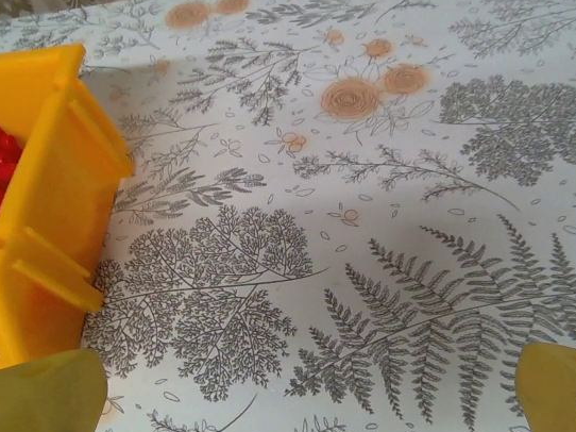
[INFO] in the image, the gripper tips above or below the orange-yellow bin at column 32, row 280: below
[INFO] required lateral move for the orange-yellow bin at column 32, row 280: left
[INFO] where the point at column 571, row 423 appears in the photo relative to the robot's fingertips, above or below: below
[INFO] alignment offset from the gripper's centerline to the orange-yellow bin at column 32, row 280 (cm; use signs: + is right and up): (-12, -3)
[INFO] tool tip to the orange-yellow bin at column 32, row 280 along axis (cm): 8
